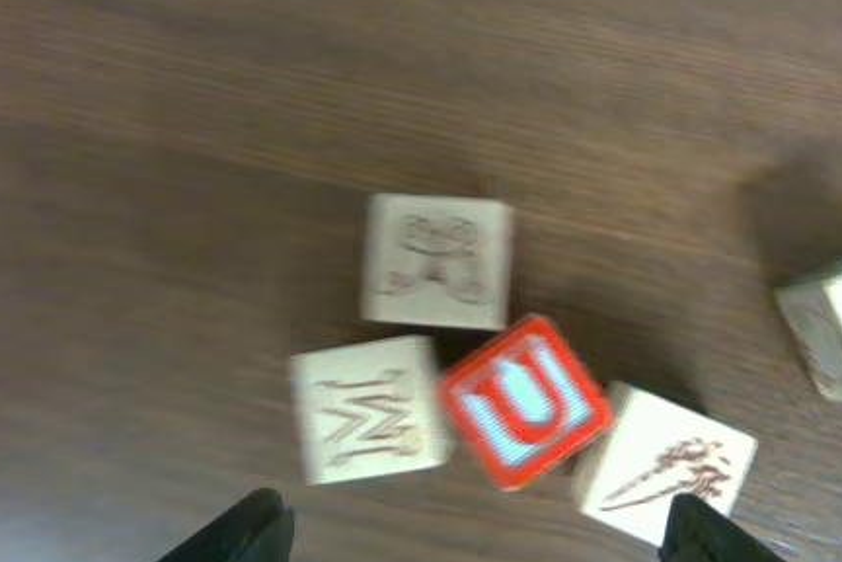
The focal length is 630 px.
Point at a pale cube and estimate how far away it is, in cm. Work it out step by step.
Pixel: (375, 432)
Edge pixels: (298, 421), (435, 399)
Size in pixels = sqrt((435 - 298)**2 + (421 - 399)**2) = 139 px
Actual size ~ 3.2 cm
Depth = focal length * actual size / size in pixels = 630 * 3.2 / 139 = 14.5 cm
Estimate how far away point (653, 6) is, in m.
0.179
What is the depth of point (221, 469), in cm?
17.8
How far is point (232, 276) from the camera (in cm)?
18.2
